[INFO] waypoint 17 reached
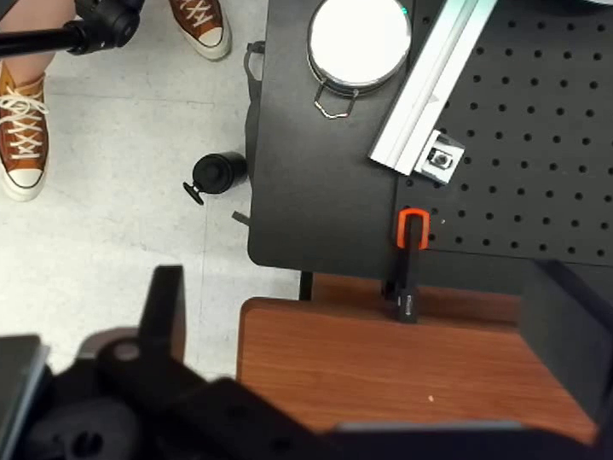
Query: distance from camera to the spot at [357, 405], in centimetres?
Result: 65.0 cm
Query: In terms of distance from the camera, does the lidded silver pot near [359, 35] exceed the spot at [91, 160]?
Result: no
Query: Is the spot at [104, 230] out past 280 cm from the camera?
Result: no
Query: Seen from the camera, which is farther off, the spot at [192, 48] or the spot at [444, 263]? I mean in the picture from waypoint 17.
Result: the spot at [192, 48]
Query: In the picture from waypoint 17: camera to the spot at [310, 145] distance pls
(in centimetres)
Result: 63.4 cm
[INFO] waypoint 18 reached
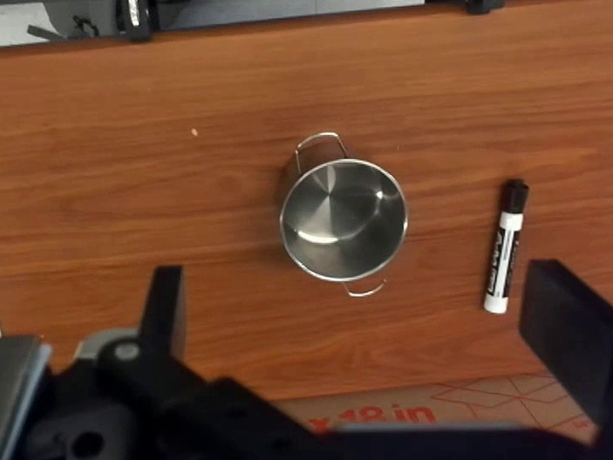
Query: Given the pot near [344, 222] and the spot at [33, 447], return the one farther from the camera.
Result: the pot near [344, 222]
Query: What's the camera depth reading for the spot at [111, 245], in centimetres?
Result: 52.7 cm
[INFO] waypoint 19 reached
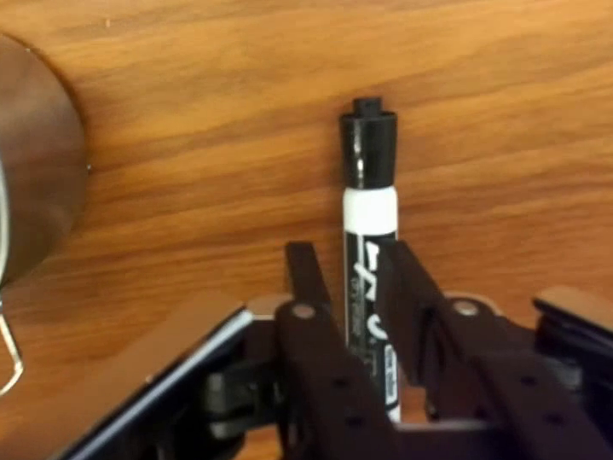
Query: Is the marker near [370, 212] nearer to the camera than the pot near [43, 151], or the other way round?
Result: the pot
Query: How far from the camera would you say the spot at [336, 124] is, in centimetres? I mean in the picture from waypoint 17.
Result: 62.9 cm
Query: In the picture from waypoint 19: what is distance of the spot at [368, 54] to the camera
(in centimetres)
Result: 20.8 cm
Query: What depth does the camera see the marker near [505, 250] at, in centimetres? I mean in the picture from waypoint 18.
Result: 57.0 cm
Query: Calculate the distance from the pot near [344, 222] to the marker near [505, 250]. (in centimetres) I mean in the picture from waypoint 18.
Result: 14.6 cm
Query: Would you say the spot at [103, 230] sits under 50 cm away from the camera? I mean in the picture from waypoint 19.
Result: yes
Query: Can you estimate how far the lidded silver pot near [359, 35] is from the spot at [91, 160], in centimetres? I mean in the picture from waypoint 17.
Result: 110.4 cm
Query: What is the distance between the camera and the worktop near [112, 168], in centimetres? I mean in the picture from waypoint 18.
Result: 50.3 cm
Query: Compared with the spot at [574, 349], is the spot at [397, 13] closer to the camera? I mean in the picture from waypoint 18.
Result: no
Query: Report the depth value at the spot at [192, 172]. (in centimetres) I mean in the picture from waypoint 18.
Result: 51.3 cm
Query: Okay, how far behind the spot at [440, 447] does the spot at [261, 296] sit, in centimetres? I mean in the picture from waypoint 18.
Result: 46.9 cm
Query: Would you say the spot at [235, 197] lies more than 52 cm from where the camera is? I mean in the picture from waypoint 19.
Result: no
